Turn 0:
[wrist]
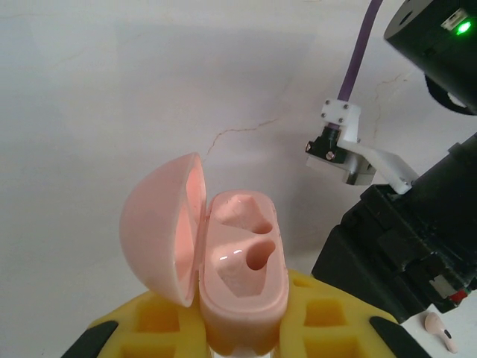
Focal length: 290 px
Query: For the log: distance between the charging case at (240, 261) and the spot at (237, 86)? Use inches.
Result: 10.5 inches
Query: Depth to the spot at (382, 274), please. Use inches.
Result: 6.3 inches
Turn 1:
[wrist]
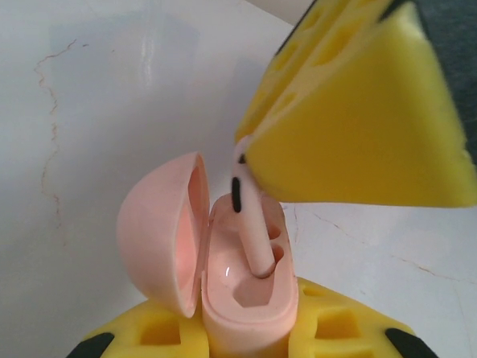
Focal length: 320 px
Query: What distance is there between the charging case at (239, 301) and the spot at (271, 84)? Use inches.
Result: 2.1 inches
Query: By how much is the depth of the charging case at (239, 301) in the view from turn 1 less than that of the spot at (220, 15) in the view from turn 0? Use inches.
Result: 11.6 inches
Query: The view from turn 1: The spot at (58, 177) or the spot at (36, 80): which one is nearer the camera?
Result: The spot at (58, 177)
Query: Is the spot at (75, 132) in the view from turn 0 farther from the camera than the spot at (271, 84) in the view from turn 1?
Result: Yes
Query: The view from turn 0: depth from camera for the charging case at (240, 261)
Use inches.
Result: 2.9 inches
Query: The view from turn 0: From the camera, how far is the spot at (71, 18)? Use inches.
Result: 11.6 inches
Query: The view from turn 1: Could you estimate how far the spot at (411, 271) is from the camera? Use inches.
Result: 9.1 inches
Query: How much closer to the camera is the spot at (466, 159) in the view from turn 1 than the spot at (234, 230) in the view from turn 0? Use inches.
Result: 1.1 inches
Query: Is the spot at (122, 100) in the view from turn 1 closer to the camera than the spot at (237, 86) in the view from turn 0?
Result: Yes
